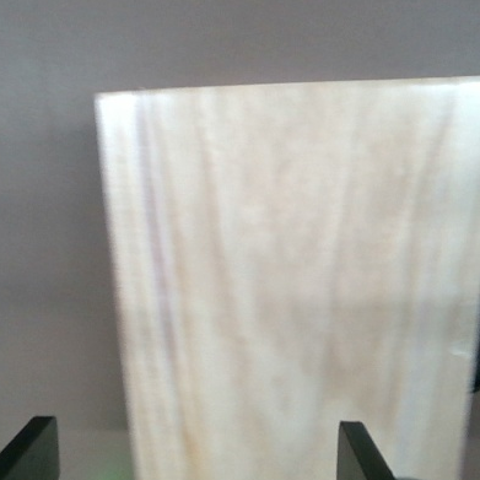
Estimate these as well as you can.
Q: Find: distance between gripper tips and the box at 300,287.
Options: 188 mm | 371 mm
A: 188 mm
